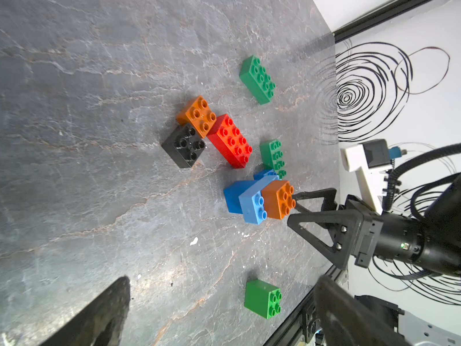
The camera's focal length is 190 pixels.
(1) Fingertips to the orange square @ 197,113, what's the distance?
[A] 15.6 centimeters
[B] 10.2 centimeters
Solution: [A]
(2) how much distance between gripper fingers and the black square @ 183,144
[A] 12.8 centimeters
[B] 3.8 centimeters
[C] 6.9 centimeters
[D] 2.0 centimeters
Solution: [A]
(3) To get my fingers lined up with the blue brick @ 250,198, which way and how far do I move sideways?
[A] 3.2 centimeters right
[B] 3.2 centimeters left
Solution: [A]
